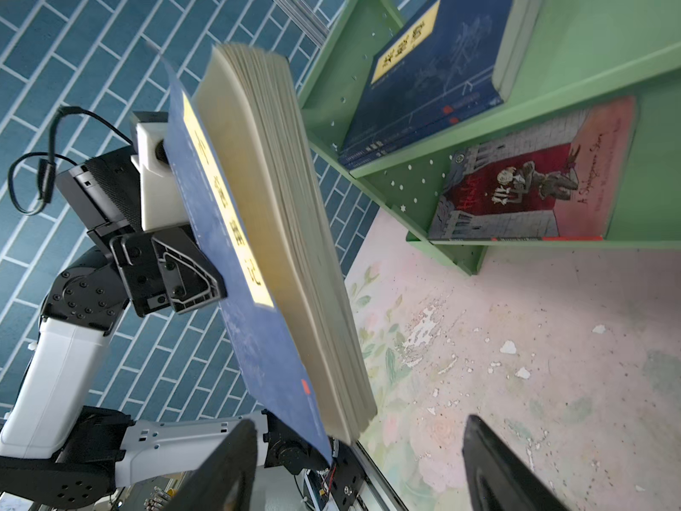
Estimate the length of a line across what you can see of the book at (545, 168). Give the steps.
True size ≈ 19.3 cm
Opposite edges: (450, 168), (622, 168)
Apparent size = 622 − 450 = 172 px
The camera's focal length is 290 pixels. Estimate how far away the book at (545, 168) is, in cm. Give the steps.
Distance from the camera = focal length × true size ÷ apparent size = 290 × 19.3 ÷ 172 = 32.5 cm
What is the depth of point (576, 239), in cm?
25.2
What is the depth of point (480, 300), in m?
0.449
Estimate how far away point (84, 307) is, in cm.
26.5
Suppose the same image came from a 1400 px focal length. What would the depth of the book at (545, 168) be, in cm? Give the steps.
Distance from the camera = focal length × true size ÷ apparent size = 1400 × 19.3 ÷ 172 = 157.1 cm
